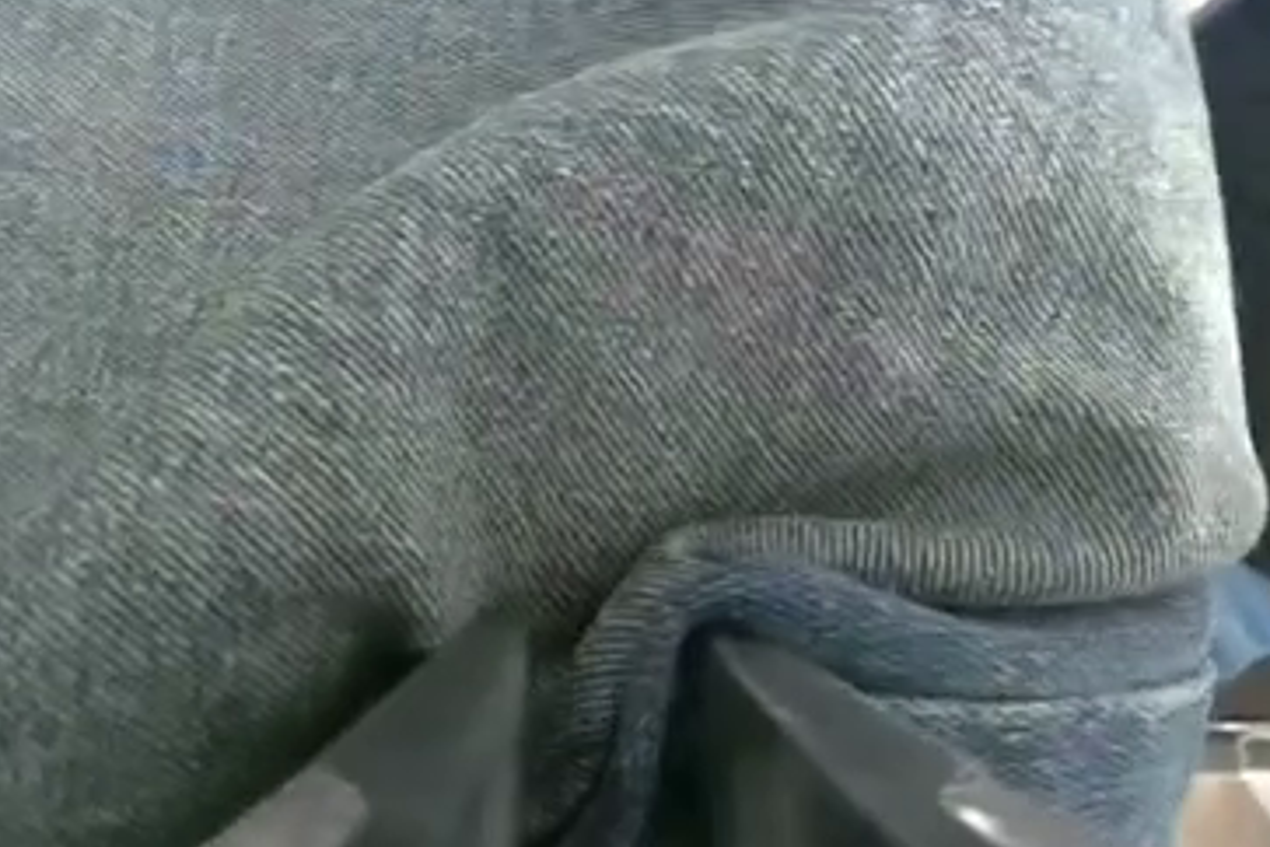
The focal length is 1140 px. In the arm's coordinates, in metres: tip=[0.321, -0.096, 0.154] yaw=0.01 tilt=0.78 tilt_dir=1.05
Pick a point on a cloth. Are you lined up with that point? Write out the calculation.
Cloth: pixel (502, 246)
Going straight down, the gripper lands at: (604, 676)
Gap right in the picture ≈ -0.017 m
Gap up in the picture ≈ 0.036 m
Picture right, in the arm's axes = (cos(yaw), sin(yaw)) = (cos(0.01), sin(0.01)) = (1.000, 0.010)
Picture up, in the arm's axes = (-sin(yaw), cos(yaw)) = (-0.010, 1.000)
Move = gap right × picture right + gap up × picture up = -0.017 × (1.000, 0.010) + 0.036 × (-0.010, 1.000) = (-0.017, 0.036) m
New position = tip + move = (0.321, -0.096) + (-0.017, 0.036) = (0.304, -0.060) m
Distance to move = √((-0.017)² + 0.036²) = 0.040 m
Lined up (within 0.02 m)? 0.040 ≥ 0.02, so no
